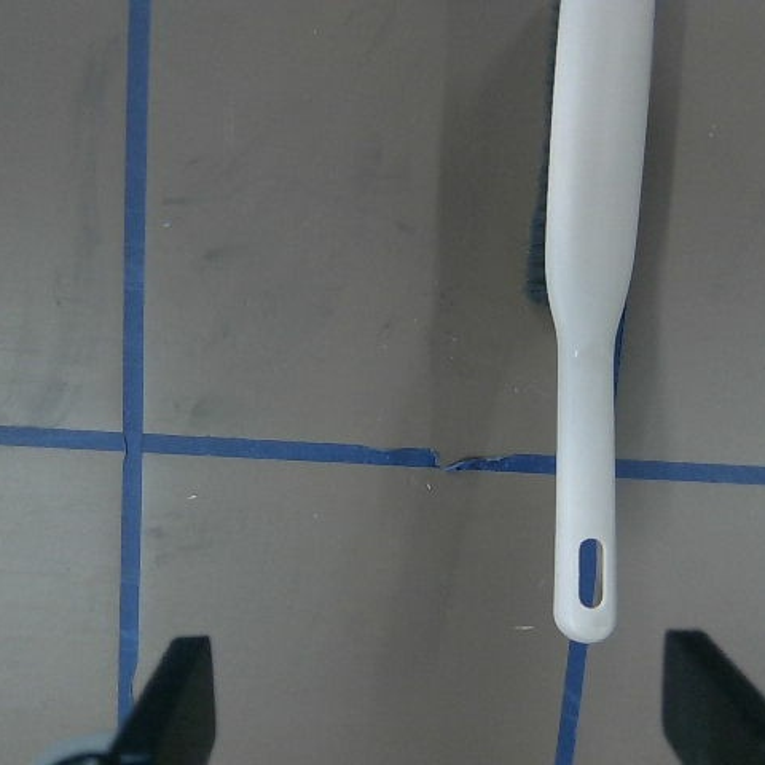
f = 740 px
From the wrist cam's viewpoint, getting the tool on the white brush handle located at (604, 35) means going up.
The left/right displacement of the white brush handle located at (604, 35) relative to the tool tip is 3.1 in right.
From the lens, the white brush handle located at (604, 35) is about 11.7 in away.
